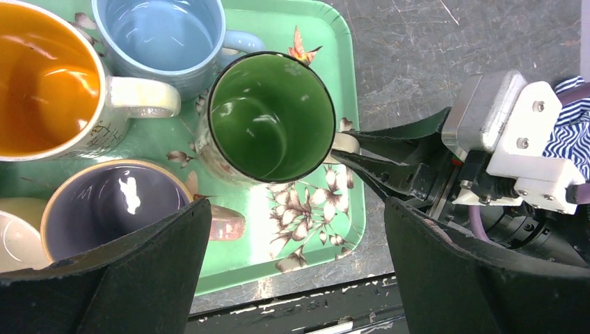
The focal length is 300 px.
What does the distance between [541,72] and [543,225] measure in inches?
19.80

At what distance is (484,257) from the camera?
77 mm

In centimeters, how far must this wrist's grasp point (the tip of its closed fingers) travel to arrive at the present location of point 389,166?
10.6

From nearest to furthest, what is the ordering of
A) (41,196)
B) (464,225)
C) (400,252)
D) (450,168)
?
1. (400,252)
2. (450,168)
3. (464,225)
4. (41,196)

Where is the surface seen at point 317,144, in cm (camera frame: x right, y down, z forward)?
(1.5, -2.0, 25.3)

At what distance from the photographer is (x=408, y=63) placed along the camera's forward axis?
426mm

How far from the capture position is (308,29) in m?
0.360

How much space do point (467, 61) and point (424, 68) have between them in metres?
0.092

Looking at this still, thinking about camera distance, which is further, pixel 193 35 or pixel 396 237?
pixel 193 35

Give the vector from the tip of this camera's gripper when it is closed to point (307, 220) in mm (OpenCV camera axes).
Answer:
(12, 46, 217)

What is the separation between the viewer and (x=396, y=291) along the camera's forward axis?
0.428 meters

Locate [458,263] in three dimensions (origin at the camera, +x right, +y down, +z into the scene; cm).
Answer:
(4.2, 2.5, 8.0)

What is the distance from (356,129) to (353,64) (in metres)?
0.089

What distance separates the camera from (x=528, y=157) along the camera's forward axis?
0.140 meters

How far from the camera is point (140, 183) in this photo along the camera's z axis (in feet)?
0.941

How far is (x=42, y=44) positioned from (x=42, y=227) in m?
0.131

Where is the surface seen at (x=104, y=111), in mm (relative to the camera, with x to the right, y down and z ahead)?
(-120, -35, 183)

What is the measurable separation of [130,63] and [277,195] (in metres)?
0.198

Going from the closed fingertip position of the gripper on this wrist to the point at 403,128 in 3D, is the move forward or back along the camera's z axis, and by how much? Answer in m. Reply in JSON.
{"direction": "forward", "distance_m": 0.088}

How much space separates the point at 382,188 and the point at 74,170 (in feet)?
0.905

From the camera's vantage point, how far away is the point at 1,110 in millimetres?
218

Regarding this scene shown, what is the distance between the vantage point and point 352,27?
0.388 meters

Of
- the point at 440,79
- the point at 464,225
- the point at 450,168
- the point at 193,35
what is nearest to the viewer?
the point at 450,168

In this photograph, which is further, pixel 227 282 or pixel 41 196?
pixel 227 282

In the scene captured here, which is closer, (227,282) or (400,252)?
(400,252)

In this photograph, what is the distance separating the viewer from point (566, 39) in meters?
0.578

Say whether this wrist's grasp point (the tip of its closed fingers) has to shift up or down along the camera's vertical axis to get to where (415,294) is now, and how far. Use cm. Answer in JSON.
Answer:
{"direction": "down", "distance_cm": 2.8}
